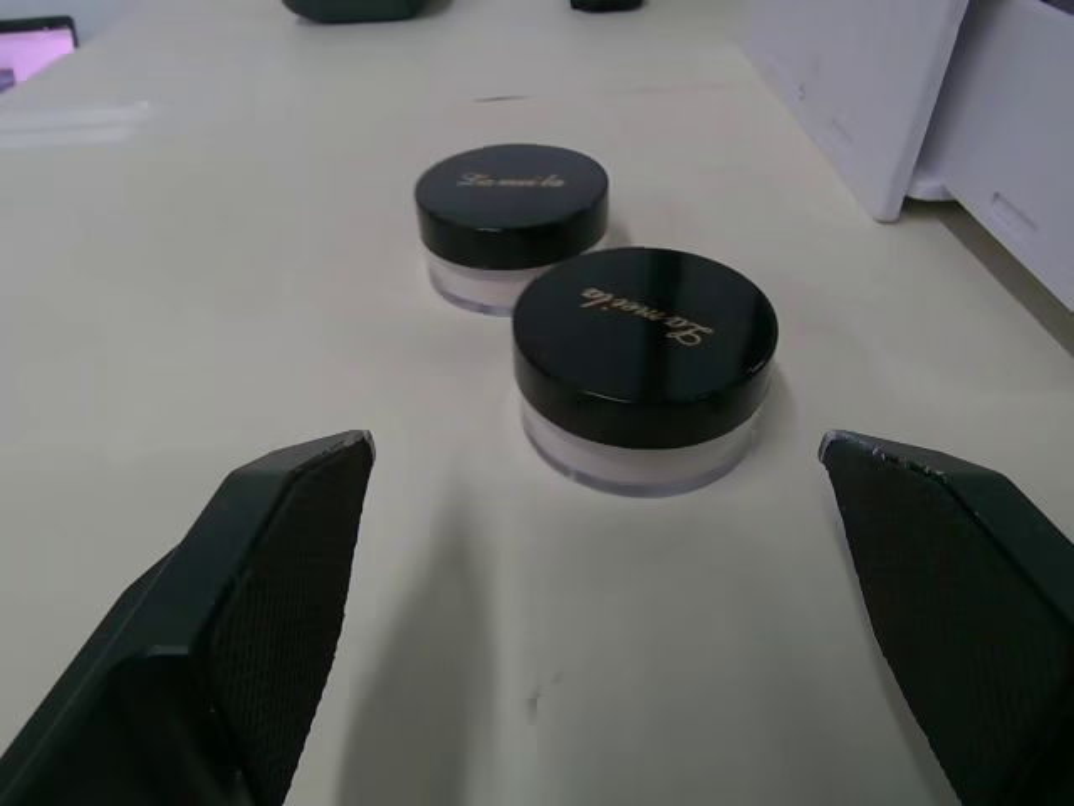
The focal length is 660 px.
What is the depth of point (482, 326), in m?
0.181
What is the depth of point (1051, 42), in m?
0.148
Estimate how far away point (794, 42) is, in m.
0.266
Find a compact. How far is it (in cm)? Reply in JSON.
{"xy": [646, 345], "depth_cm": 12.8}
